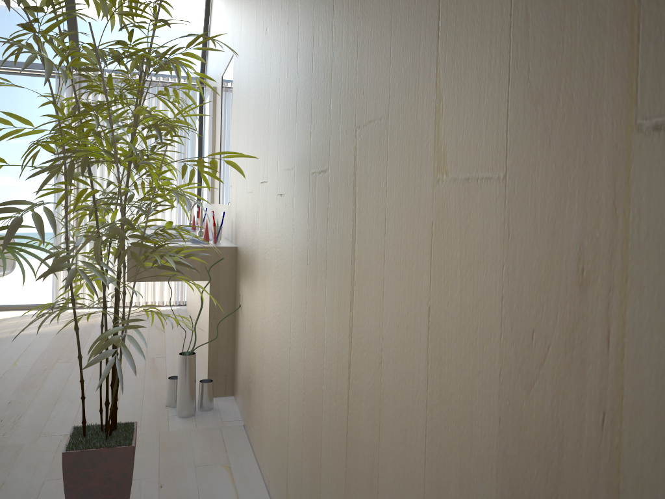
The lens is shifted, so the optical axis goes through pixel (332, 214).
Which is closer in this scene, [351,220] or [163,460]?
[351,220]

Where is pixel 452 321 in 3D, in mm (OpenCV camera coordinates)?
(163, 146, 784)

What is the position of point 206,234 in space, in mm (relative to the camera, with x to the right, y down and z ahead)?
(-683, 107, 3108)

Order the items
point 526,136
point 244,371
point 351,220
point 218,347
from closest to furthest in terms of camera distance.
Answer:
point 526,136 → point 351,220 → point 244,371 → point 218,347

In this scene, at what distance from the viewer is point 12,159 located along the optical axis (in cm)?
1402

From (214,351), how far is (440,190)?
92.8 inches

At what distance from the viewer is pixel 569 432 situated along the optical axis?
0.56 metres

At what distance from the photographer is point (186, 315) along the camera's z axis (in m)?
4.99

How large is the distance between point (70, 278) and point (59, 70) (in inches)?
162

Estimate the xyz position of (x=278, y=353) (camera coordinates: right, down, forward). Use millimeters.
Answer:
(-176, 456, 1892)

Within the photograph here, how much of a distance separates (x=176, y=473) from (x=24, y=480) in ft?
1.72

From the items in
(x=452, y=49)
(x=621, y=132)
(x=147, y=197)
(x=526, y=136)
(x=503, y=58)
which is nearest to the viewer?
(x=621, y=132)

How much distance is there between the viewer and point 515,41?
2.15 ft

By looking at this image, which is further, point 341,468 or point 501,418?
point 341,468

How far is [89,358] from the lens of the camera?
1607mm

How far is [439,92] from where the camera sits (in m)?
0.83

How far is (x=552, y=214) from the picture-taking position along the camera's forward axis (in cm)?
59

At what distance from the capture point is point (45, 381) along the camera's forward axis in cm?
312

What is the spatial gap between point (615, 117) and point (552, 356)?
0.80ft

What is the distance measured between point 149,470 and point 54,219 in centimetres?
115

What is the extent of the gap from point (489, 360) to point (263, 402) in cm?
159

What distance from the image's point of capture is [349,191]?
122 cm

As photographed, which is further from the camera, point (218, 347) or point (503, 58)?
point (218, 347)
